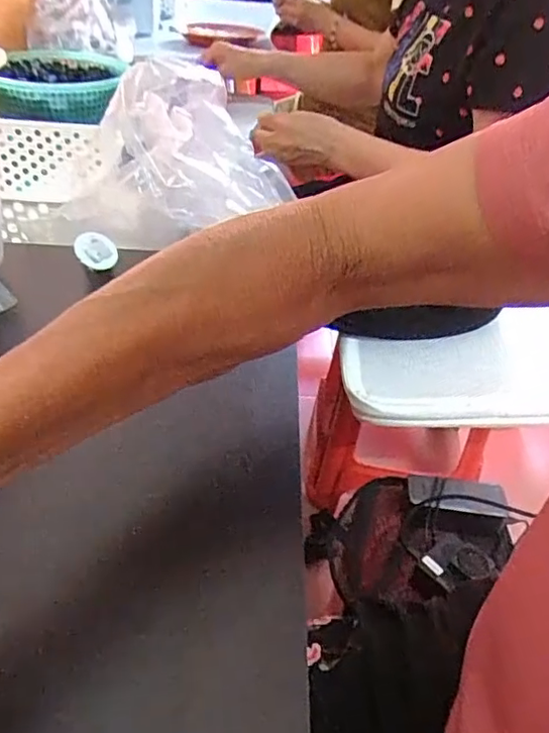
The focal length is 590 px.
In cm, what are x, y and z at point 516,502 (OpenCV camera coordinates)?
(46.4, 26.0, 112.9)

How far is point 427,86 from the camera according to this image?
2.418 feet

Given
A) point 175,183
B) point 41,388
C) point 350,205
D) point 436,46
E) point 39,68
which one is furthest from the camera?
point 39,68

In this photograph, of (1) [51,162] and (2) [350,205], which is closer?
(2) [350,205]

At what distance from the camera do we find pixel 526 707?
0.286m

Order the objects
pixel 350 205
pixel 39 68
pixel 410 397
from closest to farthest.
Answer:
pixel 350 205, pixel 410 397, pixel 39 68

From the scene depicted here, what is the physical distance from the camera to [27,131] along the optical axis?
0.708 m

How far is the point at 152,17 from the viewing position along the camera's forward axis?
1.436 meters

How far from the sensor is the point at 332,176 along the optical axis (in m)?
0.843

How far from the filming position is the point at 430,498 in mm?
767

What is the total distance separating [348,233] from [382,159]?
0.599 meters

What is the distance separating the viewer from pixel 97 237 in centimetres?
46.3

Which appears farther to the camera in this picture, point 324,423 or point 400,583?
point 324,423

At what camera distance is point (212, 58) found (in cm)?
112.4

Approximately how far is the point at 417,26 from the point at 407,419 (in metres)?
0.543

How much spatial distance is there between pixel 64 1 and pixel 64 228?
1.004 metres

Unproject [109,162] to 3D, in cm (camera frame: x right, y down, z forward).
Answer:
(-20.4, -25.2, 72.6)

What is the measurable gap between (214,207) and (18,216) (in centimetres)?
21.0

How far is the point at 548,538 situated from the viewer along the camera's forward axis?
273 mm

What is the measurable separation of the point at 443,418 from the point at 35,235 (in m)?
0.610

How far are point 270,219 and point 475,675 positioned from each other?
10.65 inches

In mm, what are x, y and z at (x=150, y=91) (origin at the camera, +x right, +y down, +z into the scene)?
(-101, -224, 479)

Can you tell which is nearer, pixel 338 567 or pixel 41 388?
pixel 41 388
